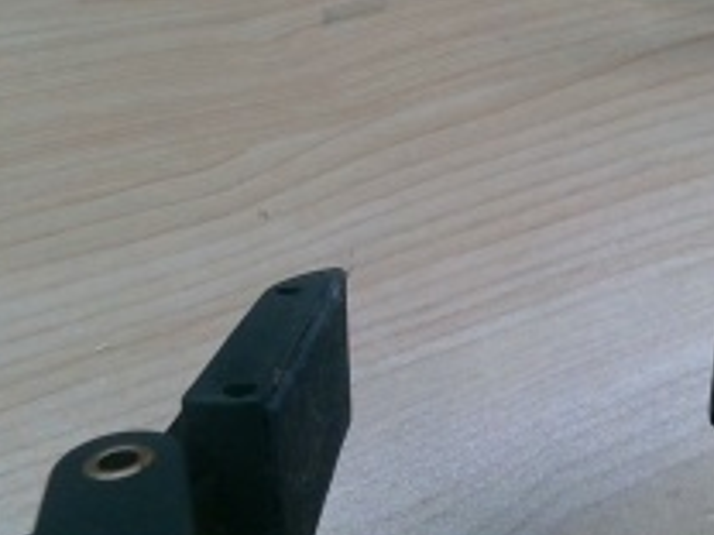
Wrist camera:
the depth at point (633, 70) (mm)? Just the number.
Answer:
212
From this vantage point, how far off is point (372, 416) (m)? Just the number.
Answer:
0.15
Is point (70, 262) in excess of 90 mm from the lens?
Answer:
yes
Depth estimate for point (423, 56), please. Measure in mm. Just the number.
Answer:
225
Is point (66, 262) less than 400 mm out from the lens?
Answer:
yes
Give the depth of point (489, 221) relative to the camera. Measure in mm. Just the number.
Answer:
179
